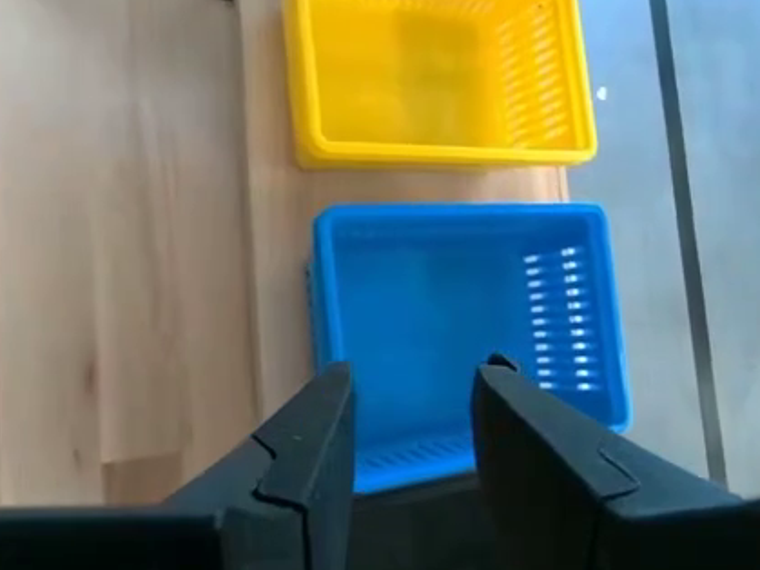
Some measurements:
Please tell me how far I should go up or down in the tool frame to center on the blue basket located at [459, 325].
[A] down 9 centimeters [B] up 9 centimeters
[A] down 9 centimeters
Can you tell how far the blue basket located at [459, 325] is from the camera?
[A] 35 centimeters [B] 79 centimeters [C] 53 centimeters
[A] 35 centimeters
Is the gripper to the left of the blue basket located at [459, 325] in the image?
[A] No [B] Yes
[B] Yes
